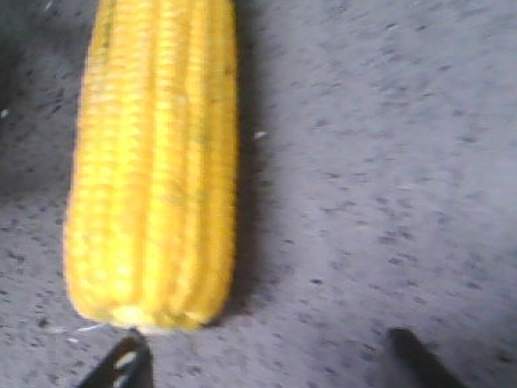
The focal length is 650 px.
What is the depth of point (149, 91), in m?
0.195
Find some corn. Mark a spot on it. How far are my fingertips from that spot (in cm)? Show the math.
Where the fingertips would meet: at (267, 379), depth ≈ 11.7 cm
Corn: at (149, 212), depth ≈ 18.2 cm
Forward = object depth − fingertip depth = 18.2 − 11.7 = 6.5 cm
Right of the fingertips ≈ -3.2 cm
Down from the fingertips ≈ -2.9 cm
Distance = √(forward² + right² + down²) = √(6.5² + (-3.2)² + (-2.9)²) = 7.8 cm
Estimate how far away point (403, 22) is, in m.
0.248
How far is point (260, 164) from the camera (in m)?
0.234
